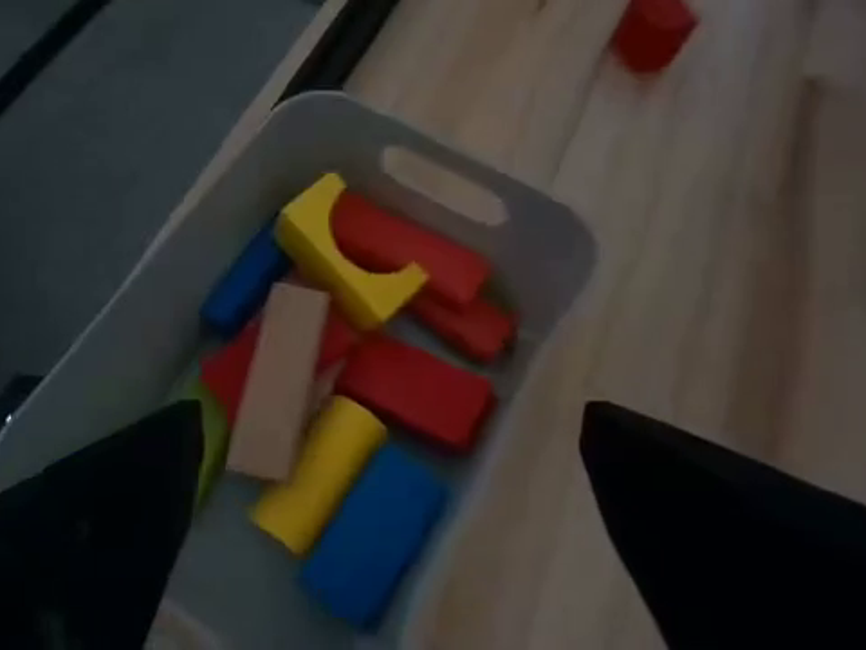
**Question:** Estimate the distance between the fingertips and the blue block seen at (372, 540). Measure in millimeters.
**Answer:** 120 millimeters

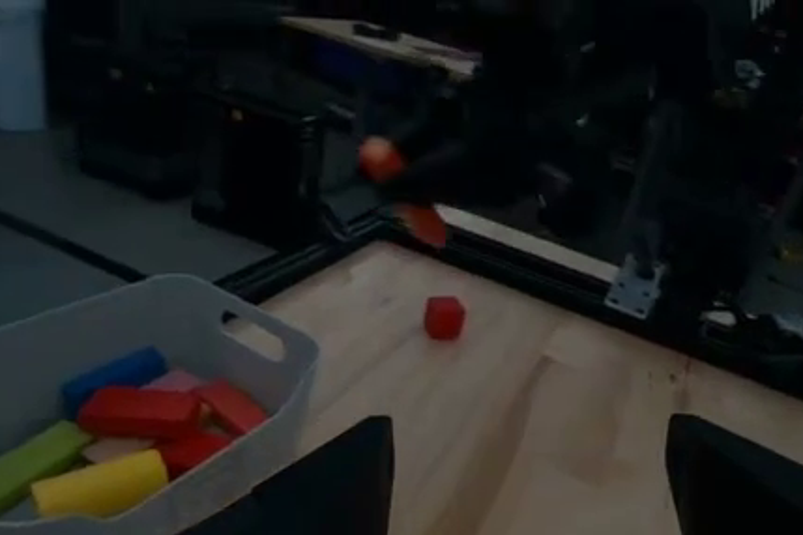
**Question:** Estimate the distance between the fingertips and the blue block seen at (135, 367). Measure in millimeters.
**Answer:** 375 millimeters

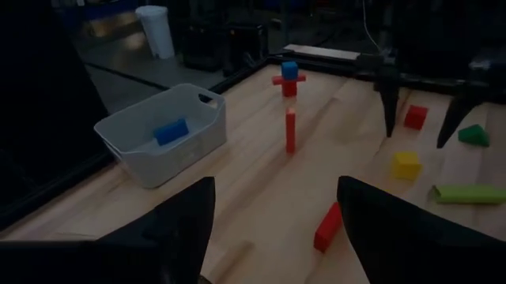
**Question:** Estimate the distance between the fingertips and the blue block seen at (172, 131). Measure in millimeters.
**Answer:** 421 millimeters

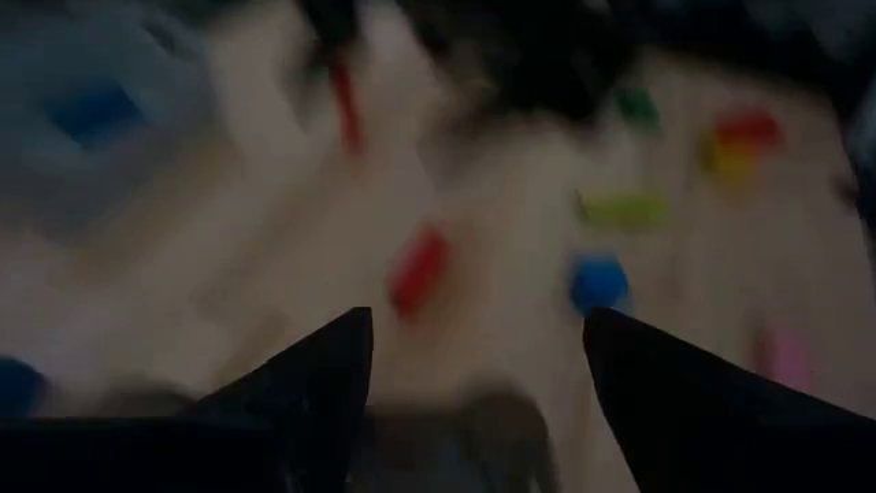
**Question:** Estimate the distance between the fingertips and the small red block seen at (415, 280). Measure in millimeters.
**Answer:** 203 millimeters

